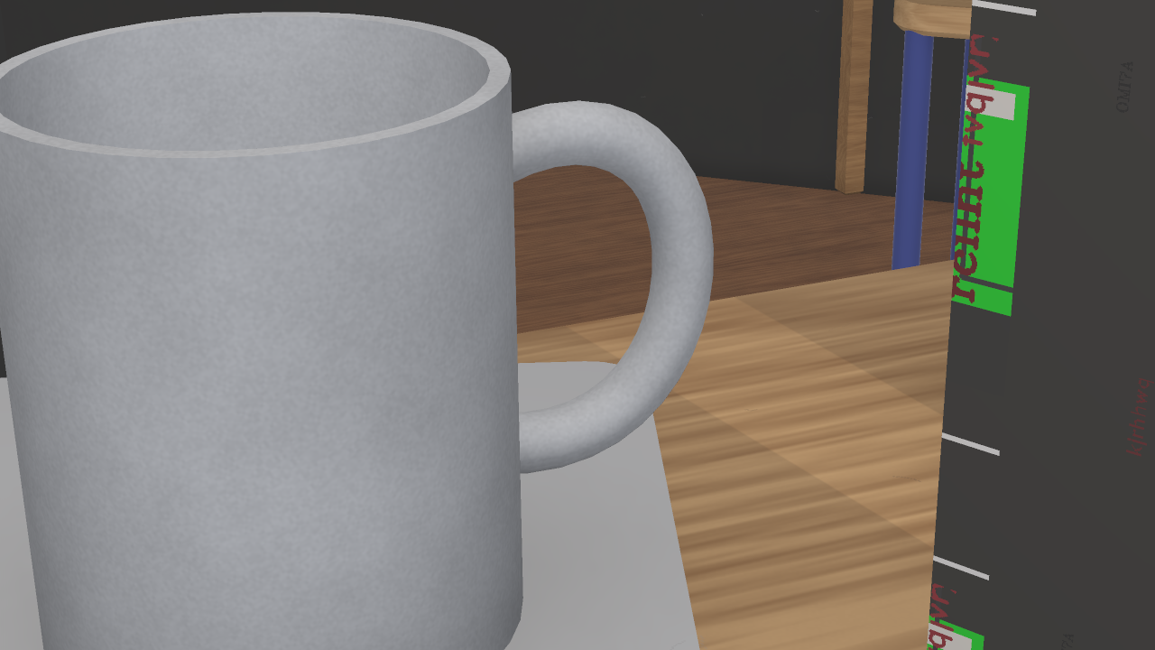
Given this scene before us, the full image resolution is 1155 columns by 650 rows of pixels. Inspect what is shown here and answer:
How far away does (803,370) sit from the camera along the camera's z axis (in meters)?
0.396

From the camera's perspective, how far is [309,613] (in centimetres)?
27.0

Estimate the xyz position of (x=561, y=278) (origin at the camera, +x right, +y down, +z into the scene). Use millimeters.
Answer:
(-20, -59, 2473)

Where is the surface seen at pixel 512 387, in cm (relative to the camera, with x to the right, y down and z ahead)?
(-1.0, 0.9, 29.0)

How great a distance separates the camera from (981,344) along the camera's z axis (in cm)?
18.0

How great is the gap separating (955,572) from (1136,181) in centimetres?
4.5

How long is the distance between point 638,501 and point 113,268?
0.401 ft

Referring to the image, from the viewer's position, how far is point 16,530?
336 mm

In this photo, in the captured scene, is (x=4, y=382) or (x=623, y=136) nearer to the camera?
(x=623, y=136)

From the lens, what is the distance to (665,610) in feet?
1.017

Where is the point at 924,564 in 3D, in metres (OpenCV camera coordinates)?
(0.057, 0.040, 0.323)

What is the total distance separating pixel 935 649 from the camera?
0.639 ft

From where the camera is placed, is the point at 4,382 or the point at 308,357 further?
the point at 4,382

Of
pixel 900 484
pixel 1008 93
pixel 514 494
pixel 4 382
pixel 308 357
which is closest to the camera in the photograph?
pixel 1008 93

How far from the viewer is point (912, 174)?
193.3cm

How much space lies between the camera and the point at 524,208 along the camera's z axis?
2717mm

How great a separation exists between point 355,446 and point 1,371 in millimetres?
1810

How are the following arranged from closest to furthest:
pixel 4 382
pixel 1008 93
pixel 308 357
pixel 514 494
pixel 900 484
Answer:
1. pixel 1008 93
2. pixel 308 357
3. pixel 514 494
4. pixel 900 484
5. pixel 4 382

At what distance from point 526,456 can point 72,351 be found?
8.2 cm

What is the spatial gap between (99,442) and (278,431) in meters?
0.025

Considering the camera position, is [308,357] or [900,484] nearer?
[308,357]

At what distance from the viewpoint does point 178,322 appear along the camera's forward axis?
25.2cm

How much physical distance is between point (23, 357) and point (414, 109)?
0.075 m
